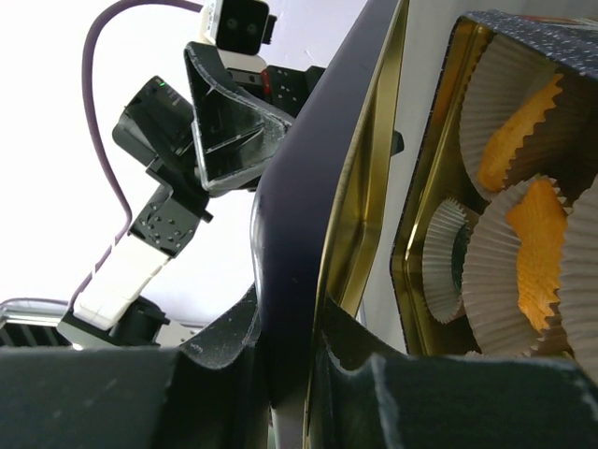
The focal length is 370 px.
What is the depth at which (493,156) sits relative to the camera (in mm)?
177

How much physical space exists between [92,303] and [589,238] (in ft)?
1.622

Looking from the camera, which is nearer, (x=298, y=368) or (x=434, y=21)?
(x=298, y=368)

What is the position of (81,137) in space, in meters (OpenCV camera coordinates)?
(-0.407, -0.170, 0.680)

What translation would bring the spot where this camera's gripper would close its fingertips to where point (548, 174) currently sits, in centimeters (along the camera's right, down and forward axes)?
(11.3, -4.4, 1.0)

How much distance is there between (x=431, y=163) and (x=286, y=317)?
0.182 metres

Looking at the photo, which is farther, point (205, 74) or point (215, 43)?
point (215, 43)

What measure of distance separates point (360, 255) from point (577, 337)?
15.7 centimetres

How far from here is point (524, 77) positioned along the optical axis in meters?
0.174

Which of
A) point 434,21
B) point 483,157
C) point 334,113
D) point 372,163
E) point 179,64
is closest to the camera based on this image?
point 334,113

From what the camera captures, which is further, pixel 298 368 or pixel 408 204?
pixel 408 204

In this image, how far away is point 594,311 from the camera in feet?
0.369

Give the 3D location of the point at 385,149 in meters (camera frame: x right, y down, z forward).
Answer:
(0.054, -0.049, 0.230)

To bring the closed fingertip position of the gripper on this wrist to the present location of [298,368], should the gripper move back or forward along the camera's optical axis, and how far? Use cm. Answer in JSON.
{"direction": "back", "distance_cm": 6.0}

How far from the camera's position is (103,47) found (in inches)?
23.31

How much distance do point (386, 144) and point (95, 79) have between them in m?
0.597

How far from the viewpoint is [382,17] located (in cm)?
12.1

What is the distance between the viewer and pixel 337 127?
0.280 feet

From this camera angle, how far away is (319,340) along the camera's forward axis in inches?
3.23

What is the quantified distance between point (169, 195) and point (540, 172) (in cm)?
31.3

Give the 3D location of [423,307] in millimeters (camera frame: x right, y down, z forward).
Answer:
(84, 54, 246)

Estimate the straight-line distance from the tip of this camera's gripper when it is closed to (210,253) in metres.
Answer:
0.722

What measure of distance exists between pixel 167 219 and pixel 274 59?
0.354 m

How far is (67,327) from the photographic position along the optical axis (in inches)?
17.97

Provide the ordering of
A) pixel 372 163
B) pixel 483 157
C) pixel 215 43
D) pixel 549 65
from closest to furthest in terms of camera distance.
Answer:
1. pixel 549 65
2. pixel 483 157
3. pixel 372 163
4. pixel 215 43

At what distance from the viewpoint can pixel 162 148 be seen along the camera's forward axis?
0.340 meters

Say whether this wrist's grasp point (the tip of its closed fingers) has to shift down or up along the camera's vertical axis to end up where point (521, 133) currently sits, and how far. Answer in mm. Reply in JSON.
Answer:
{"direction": "up", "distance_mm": 60}
